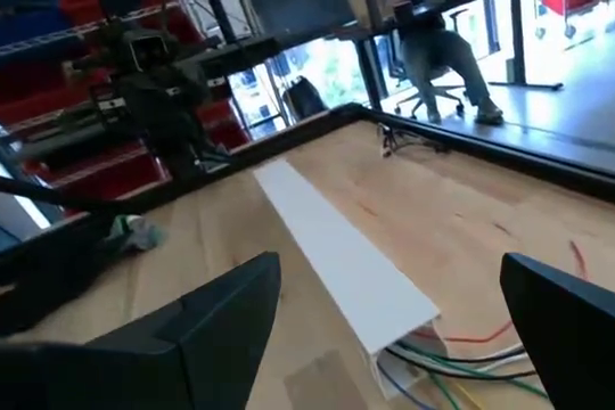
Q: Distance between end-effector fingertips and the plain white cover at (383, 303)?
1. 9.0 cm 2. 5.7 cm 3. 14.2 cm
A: 3.
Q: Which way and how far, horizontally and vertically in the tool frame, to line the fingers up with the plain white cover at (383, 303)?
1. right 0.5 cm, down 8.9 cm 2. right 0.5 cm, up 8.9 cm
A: 1.
